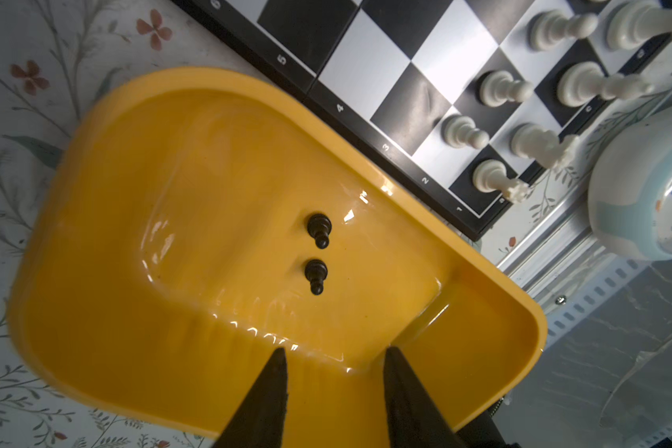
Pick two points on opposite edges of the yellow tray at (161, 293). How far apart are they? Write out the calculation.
Physical size: about 24.2 cm
Edges: (49, 195), (523, 376)
Size in the image = sqrt((523 - 49)^2 + (376 - 195)^2) = 507 px
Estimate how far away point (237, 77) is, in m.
0.078
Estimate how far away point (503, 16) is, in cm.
12.5
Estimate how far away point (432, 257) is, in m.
0.195
